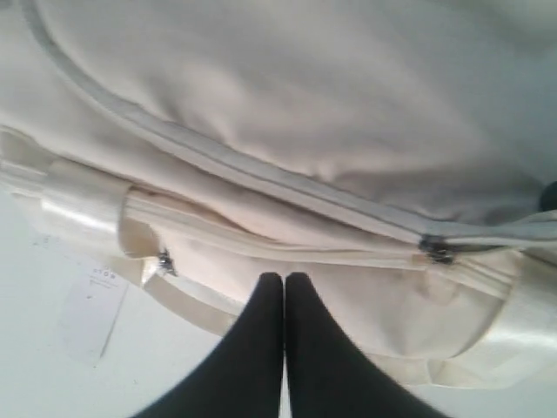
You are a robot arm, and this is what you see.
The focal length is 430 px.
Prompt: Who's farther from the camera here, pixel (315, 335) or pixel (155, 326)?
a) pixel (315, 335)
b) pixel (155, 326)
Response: b)

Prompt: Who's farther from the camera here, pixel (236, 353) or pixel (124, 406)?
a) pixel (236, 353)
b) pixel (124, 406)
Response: b)

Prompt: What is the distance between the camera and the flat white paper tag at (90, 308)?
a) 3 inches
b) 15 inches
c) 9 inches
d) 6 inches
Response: b)

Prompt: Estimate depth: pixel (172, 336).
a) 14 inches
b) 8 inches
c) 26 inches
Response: a)

